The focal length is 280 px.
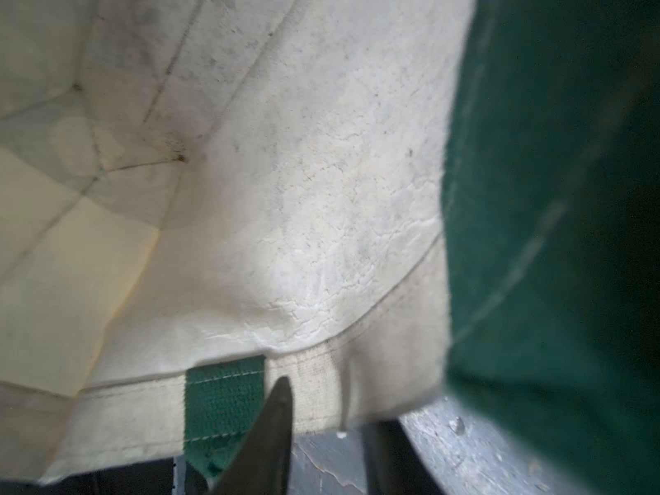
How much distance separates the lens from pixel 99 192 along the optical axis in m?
0.195

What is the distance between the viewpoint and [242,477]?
64mm

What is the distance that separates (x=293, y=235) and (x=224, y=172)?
0.071 metres

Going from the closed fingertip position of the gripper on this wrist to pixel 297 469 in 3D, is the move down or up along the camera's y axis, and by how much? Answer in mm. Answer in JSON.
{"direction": "down", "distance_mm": 91}

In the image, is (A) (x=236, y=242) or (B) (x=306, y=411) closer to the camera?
(B) (x=306, y=411)

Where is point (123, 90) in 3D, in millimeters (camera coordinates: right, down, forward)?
(-131, -93, 174)

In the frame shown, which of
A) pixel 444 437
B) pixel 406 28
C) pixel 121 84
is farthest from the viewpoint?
pixel 121 84

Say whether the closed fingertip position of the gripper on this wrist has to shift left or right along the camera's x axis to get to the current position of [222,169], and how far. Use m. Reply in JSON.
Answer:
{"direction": "left", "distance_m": 0.074}

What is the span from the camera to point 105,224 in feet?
0.649

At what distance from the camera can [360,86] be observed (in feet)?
0.422

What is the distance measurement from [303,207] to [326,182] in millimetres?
19

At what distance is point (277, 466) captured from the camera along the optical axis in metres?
0.076

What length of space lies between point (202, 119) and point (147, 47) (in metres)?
0.043

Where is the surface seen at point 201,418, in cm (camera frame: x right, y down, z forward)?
(-6.6, 8.2, 14.4)

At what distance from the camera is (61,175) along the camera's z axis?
18.0 cm

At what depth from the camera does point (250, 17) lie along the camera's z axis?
0.459 ft

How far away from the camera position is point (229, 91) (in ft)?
0.551

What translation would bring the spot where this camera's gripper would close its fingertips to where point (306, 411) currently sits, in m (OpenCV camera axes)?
(-0.012, 0.022, 0.034)

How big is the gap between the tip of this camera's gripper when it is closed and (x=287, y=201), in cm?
10.1

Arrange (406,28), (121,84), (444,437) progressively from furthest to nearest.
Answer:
(121,84) → (444,437) → (406,28)

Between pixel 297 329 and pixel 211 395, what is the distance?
0.055m

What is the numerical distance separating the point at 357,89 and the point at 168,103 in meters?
0.128

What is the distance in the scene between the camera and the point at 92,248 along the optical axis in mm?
191

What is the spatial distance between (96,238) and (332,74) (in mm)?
189

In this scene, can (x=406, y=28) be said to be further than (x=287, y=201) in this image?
No

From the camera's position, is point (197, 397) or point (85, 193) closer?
point (197, 397)

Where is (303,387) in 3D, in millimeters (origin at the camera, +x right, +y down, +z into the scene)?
(-13, 63, 135)
